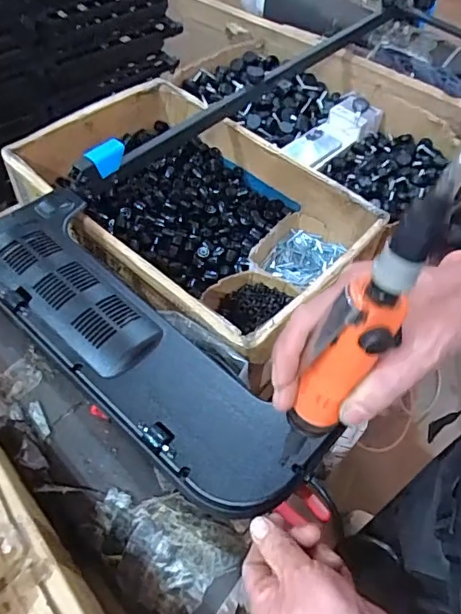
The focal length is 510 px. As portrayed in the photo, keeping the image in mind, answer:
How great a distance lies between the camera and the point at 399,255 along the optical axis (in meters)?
0.262

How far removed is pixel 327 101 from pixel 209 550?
97.3cm

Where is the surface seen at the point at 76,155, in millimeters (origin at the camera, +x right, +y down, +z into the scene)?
(-285, -280, 945)

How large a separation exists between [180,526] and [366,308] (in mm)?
312

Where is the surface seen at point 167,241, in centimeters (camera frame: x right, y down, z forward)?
(-11.5, -11.8, 91.8)

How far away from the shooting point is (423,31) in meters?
1.118

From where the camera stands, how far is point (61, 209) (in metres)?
0.684

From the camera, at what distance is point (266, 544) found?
1.433 feet

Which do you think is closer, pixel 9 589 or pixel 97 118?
pixel 9 589

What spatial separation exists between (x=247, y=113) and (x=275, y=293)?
0.492 m

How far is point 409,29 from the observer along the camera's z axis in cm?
112.4

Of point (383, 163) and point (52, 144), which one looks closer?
point (52, 144)

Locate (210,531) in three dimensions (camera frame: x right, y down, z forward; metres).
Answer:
(-0.019, 0.216, 0.487)

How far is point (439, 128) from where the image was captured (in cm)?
99.7

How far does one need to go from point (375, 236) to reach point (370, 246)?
17 millimetres

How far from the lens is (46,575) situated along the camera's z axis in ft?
1.338

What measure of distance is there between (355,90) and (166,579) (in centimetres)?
101.5

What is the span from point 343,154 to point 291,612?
874 mm

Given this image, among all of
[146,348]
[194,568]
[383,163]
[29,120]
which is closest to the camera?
[194,568]

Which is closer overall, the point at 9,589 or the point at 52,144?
the point at 9,589

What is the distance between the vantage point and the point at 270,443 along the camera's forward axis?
1.634 feet

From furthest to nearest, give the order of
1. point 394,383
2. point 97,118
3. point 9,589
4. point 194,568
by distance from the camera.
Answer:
point 97,118
point 194,568
point 9,589
point 394,383

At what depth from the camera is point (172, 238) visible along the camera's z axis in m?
0.913
